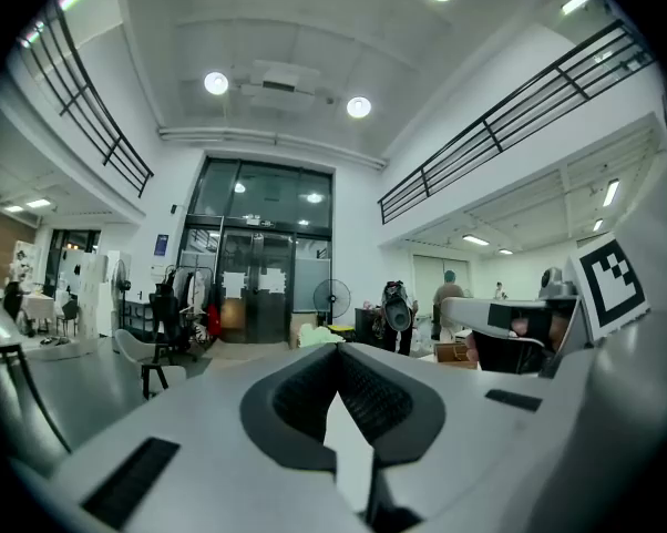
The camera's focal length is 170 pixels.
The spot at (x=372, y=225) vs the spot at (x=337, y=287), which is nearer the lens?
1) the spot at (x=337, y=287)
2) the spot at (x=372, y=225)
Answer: 1)
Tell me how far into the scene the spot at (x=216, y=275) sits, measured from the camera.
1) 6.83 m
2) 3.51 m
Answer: 2)
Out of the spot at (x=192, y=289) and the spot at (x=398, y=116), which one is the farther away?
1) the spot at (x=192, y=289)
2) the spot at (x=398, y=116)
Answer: 2)
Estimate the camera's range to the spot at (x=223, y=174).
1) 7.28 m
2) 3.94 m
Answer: 2)
